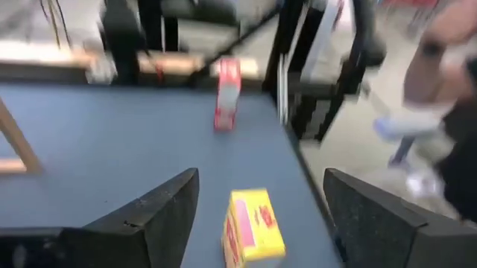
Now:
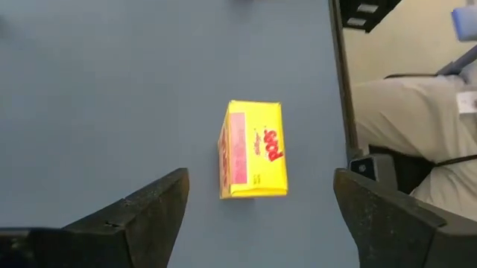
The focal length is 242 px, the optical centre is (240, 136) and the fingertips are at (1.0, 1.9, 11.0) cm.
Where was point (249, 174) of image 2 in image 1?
[255, 239]
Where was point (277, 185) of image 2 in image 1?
[277, 245]
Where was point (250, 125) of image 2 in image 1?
[249, 205]
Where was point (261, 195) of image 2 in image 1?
[267, 256]
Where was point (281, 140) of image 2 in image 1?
[272, 212]
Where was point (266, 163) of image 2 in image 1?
[265, 230]
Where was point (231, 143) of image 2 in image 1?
[238, 220]
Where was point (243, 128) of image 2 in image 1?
[245, 208]
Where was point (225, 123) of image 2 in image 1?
[229, 211]
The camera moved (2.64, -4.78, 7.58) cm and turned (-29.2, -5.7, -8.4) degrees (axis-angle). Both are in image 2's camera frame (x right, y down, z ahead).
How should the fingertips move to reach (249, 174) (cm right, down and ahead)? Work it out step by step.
Match in image 1: (255, 239)
Lens distortion: small
With the camera's turn undone = (255, 239) rotated by (29.2, 5.7, 8.4) degrees = (272, 113)
Disparity in y = 113 - 174 = -61 px
Pixels from centre = 113 - 136 = -23 px
Depth = (focal length * move down - pixels from centre * move ahead) / disparity = (242 * (-4.78) - (-23) * 7.58) / (-61) = (-1156.76 - (-174.34)) / (-61) = -982.42 / (-61) = 16.1 cm
Right of the camera = (x - centre x) * depth / focal length = (249 - 240) * 16.1 / 242 = 0.6 cm
Down from the camera = (y - centre y) * depth / focal length = (174 - 136) * 16.1 / 242 = 2.5 cm
Offset = (right, down, depth) - fingertips = (0.6, 2.5, 16.1) - (1.0, 1.9, 11.0) = (-0.4, 0.6, 5.1) cm
Would closing now pinch that exact spot? no
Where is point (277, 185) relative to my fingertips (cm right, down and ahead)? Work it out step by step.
Match in image 1: (277, 245)
Lens distortion: small
With the camera's turn undone = (277, 245) rotated by (29.2, 5.7, 8.4) degrees = (291, 122)
Disparity in y = 122 - 185 = -63 px
Pixels from centre = 122 - 136 = -14 px
Depth = (focal length * move down - pixels from centre * move ahead) / disparity = (242 * (-4.78) - (-14) * 7.58) / (-63) = (-1156.76 - (-106.12)) / (-63) = -1050.64 / (-63) = 16.7 cm
Right of the camera = (x - centre x) * depth / focal length = (277 - 240) * 16.7 / 242 = 2.6 cm
Down from the camera = (y - centre y) * depth / focal length = (185 - 136) * 16.7 / 242 = 3.4 cm
Offset = (right, down, depth) - fingertips = (2.6, 3.4, 16.7) - (1.0, 1.9, 11.0) = (1.6, 1.5, 5.7) cm
Would closing now pinch that exact spot? no
